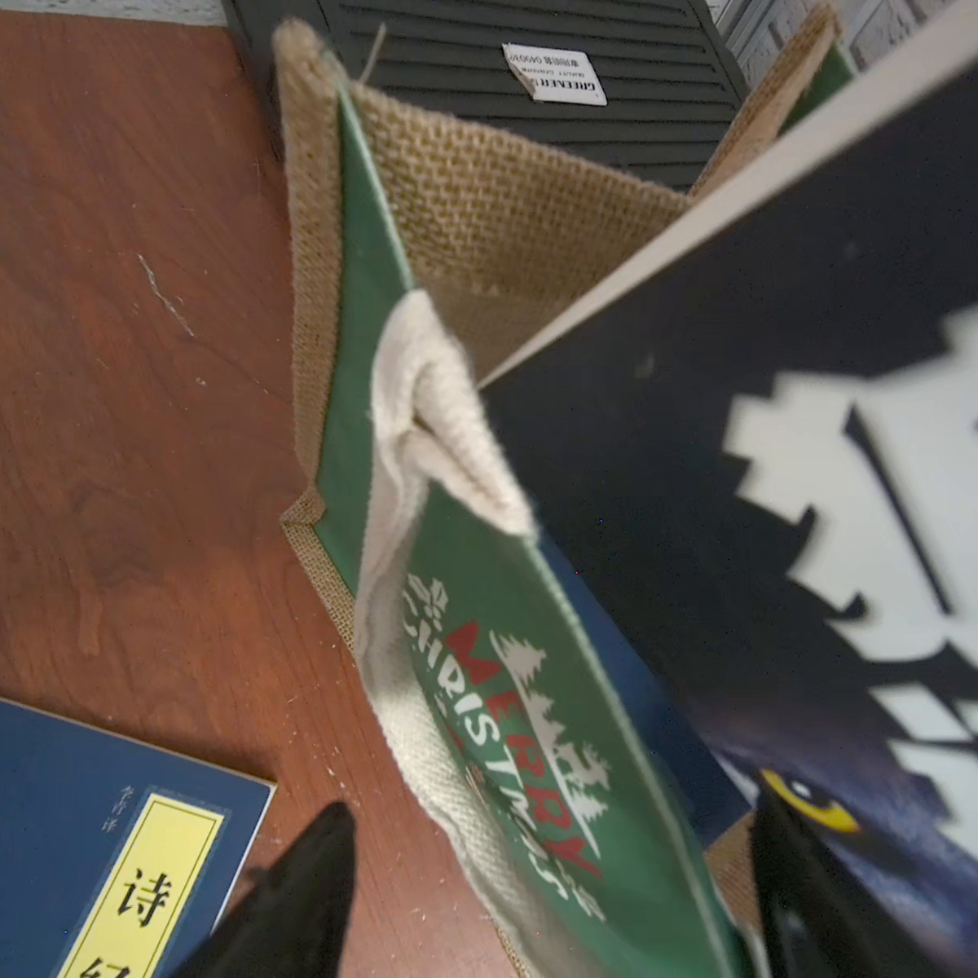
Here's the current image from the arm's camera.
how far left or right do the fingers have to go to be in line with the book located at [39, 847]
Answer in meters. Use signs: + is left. 0.207
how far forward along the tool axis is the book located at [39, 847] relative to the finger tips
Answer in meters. 0.074
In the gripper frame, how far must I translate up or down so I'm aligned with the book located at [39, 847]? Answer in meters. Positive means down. 0.126
